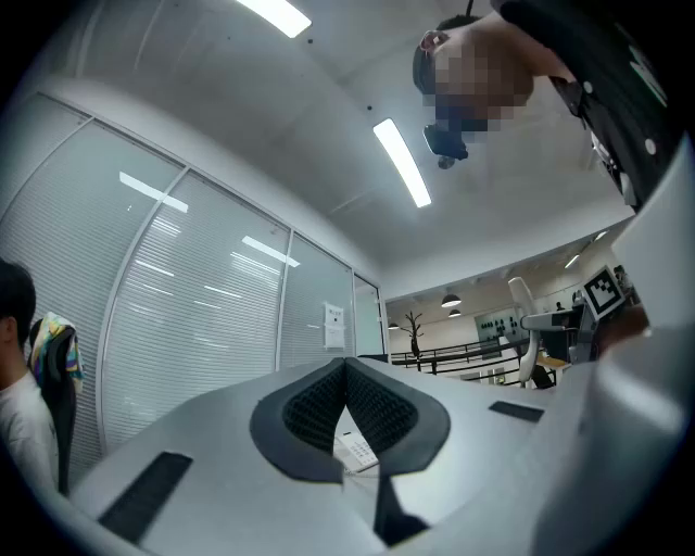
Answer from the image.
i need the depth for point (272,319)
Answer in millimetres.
1149 mm
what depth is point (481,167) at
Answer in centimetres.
176.6 cm
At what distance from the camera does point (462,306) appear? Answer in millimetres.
4928 mm
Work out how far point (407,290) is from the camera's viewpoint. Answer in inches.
107.6 in
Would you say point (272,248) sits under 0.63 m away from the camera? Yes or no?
no
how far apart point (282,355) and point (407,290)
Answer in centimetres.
227.7 cm
